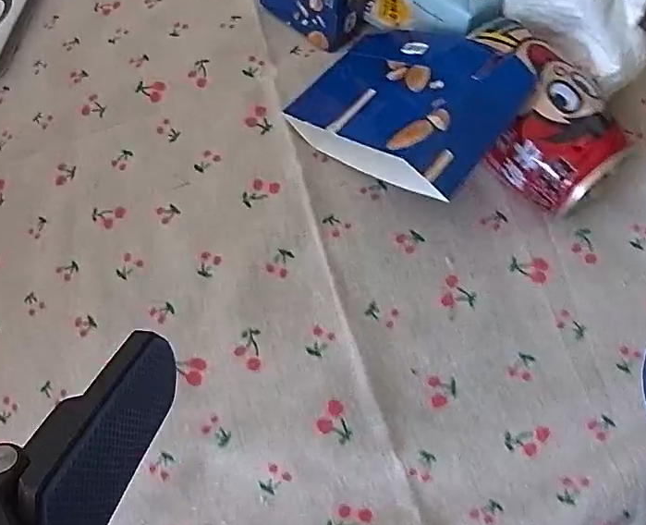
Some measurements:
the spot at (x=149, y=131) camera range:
28.5 cm.
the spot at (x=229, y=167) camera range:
27.2 cm.
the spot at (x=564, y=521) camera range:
19.3 cm.
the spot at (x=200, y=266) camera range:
25.6 cm.
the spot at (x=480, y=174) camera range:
25.6 cm.
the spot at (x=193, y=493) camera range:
22.0 cm.
